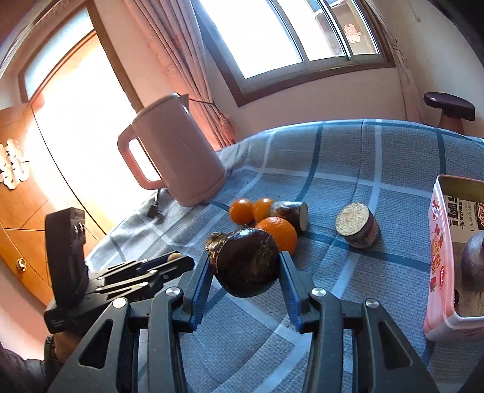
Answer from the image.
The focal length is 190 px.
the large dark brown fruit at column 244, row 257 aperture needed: 4.0 cm
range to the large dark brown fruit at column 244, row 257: 10.0 cm
